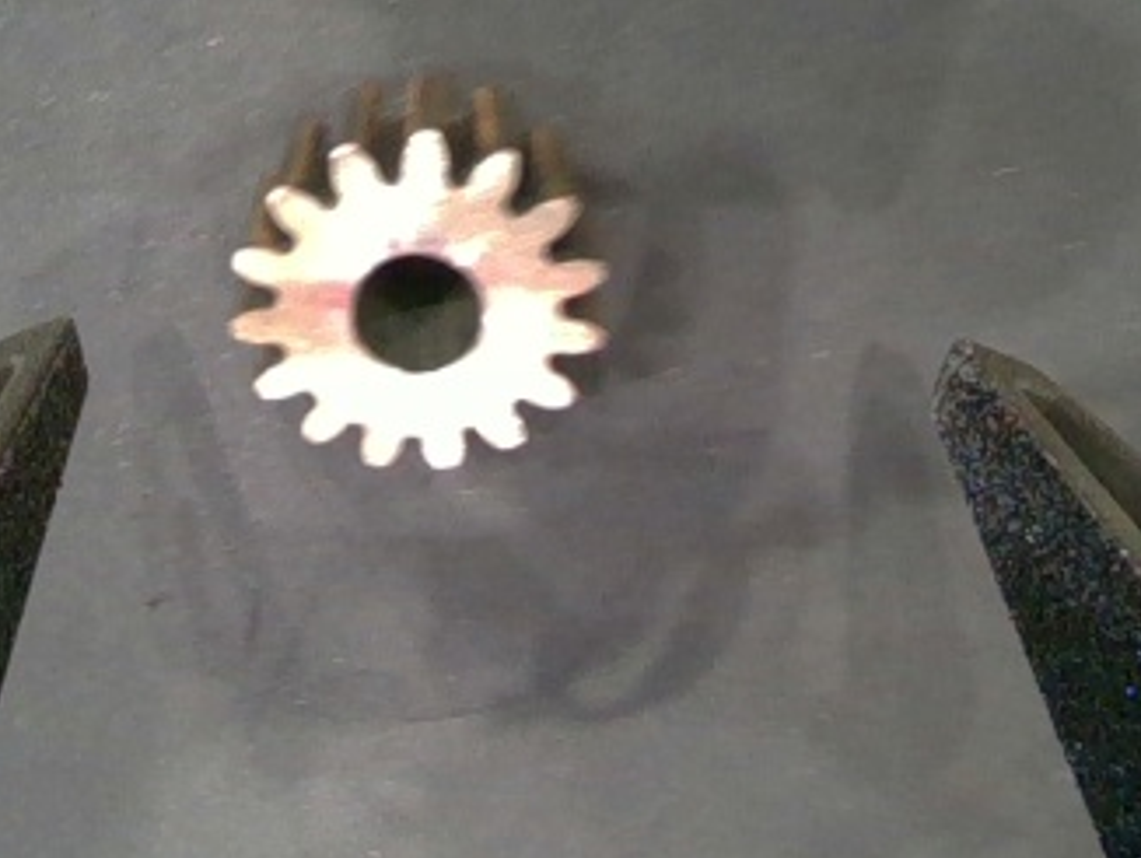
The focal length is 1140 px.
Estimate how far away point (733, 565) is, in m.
0.178
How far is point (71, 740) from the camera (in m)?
0.198
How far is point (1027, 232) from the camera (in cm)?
15.0
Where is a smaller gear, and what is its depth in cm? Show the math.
Position in the image: (421, 232)
Edge pixels: (258, 342), (571, 219)
Span in the image = √((571 − 258)² + (342 − 219)²) = 336 px
Real span ≈ 3.7 cm
Depth = focal length × real span ÷ span in the image = 1140 × 3.7 ÷ 336 = 12.6 cm
